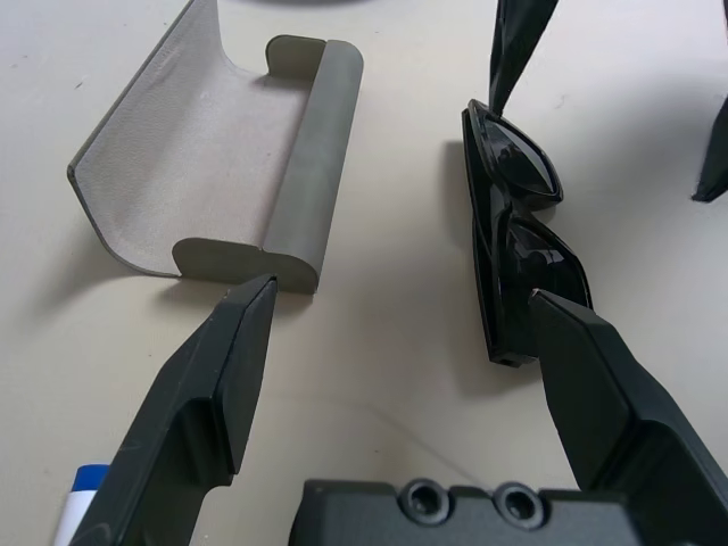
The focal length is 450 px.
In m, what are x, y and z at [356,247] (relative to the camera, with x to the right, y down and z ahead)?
(-0.003, -0.013, 0.205)

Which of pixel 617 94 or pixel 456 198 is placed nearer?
pixel 456 198

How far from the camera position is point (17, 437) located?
0.487 feet

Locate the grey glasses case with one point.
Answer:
(228,160)

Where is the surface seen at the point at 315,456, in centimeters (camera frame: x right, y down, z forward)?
(-1.6, 6.1, 15.2)

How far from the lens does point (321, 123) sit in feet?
0.690

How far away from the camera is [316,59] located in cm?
25.9

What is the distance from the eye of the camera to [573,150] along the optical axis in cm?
25.5

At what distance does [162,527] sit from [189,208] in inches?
6.56

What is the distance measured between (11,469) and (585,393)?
0.172 meters

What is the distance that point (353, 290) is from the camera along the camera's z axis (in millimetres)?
191

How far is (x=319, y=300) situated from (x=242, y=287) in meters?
0.075

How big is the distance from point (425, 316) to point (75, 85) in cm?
24.3

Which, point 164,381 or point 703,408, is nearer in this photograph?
point 164,381

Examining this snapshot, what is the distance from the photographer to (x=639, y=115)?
27.9 cm

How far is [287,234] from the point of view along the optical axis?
17.4cm

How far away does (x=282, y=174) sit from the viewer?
0.227 metres

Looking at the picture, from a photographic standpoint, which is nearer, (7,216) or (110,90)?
(7,216)
